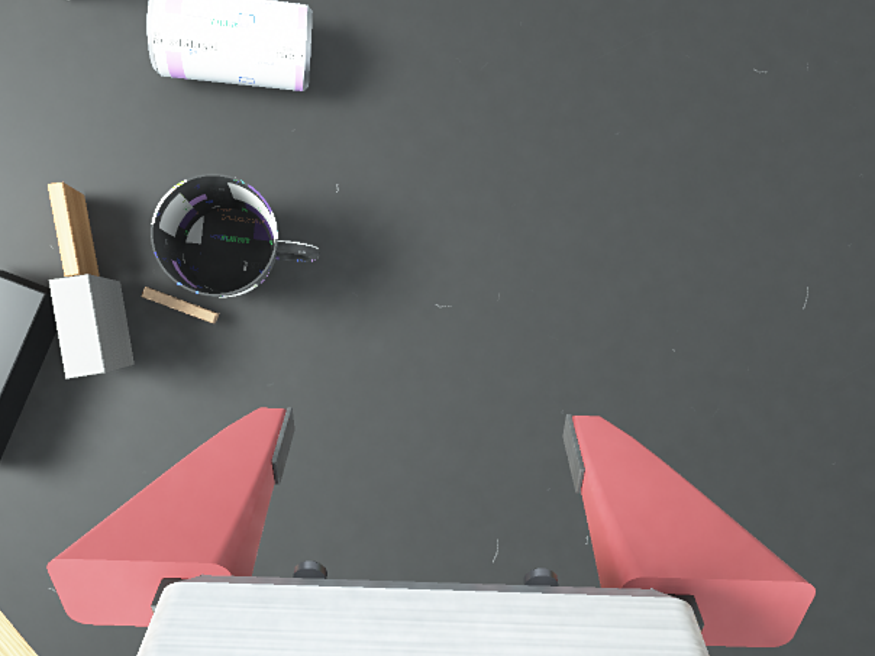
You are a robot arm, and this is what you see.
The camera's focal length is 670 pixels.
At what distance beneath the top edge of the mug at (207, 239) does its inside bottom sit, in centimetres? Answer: 10.0
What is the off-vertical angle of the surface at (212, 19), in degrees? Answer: 88
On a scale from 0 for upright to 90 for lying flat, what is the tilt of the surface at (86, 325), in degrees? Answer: 90
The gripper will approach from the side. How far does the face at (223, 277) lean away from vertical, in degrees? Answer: 90
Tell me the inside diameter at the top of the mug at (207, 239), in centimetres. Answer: 8.2
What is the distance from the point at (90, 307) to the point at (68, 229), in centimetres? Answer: 7.3
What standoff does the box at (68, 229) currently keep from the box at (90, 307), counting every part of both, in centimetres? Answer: 0.5
